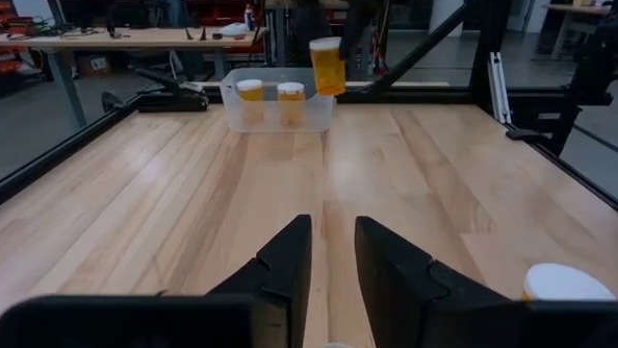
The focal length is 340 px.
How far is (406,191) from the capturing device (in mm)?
425

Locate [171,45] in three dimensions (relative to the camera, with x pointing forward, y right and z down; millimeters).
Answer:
(1960, -805, -750)

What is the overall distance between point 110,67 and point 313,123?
3.91m

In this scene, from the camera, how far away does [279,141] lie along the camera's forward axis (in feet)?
1.85

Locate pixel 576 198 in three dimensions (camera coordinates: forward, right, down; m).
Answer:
(0.410, 0.329, 0.030)

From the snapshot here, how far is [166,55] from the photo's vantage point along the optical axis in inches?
124.26

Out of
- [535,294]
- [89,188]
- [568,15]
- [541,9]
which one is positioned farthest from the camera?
[541,9]

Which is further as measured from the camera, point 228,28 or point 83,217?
point 228,28

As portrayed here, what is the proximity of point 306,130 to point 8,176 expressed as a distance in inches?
16.62

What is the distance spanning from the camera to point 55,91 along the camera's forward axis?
12.341 feet

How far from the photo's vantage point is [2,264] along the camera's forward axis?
0.31 m

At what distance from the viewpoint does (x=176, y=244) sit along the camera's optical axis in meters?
0.34

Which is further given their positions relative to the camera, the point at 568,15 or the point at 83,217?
the point at 568,15

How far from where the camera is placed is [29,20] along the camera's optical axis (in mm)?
2565

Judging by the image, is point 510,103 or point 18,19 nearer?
point 510,103

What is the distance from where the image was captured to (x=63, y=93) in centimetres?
252.9

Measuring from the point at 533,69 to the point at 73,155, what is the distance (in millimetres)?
4239

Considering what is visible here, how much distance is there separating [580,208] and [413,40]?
4.49 meters

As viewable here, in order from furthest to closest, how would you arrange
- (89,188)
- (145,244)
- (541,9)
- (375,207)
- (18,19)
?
(541,9)
(18,19)
(89,188)
(375,207)
(145,244)

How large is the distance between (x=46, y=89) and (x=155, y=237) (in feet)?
15.23

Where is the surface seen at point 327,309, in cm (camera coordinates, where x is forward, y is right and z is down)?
(27.0, 1.5, 10.9)

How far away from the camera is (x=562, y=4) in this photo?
148.28 inches

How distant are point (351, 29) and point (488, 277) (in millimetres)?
307
